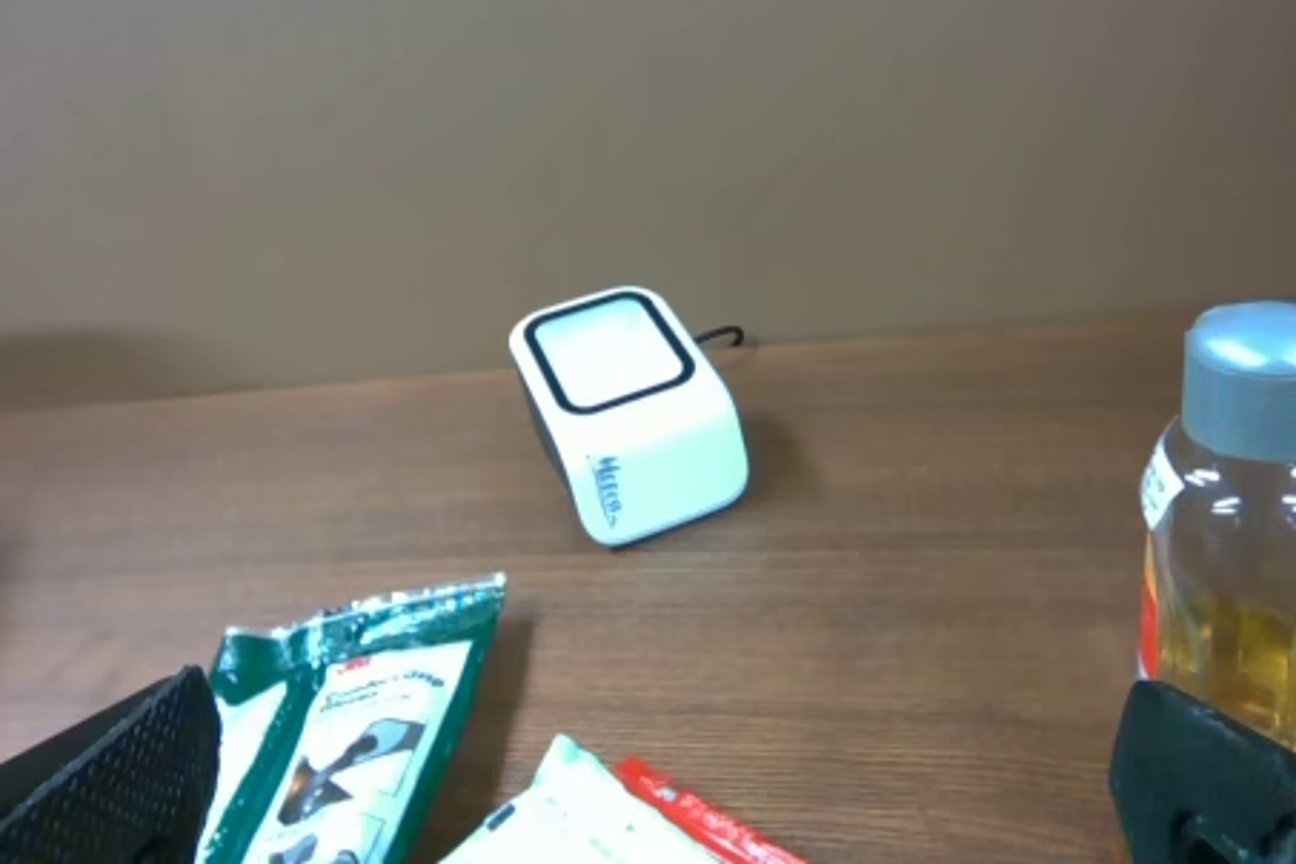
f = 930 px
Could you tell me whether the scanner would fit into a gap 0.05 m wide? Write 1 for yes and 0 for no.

0

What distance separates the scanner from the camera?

about 0.44 m

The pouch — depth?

about 0.27 m

